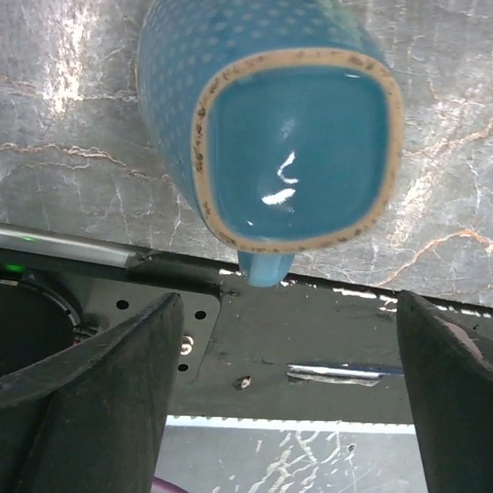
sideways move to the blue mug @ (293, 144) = Right 0.002 m
